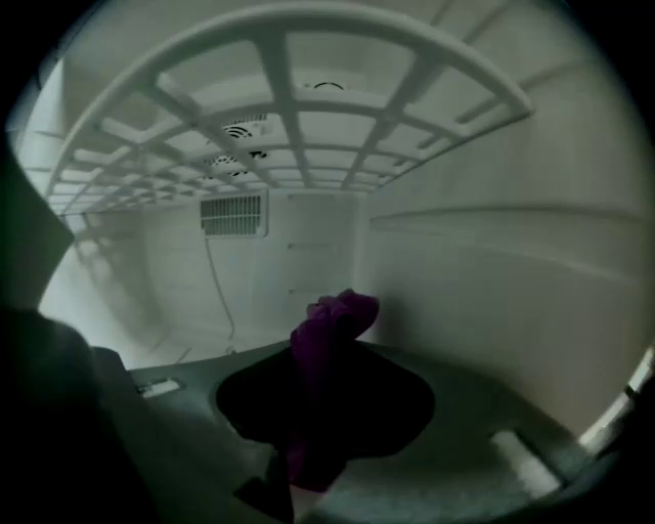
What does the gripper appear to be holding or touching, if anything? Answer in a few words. a purple cloth
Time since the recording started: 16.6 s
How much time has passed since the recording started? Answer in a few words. 16.6 s
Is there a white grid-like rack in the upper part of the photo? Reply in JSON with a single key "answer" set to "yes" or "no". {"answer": "yes"}
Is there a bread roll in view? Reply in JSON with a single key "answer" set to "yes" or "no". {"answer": "no"}
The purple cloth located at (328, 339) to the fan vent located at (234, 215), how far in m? ~0.181 m.
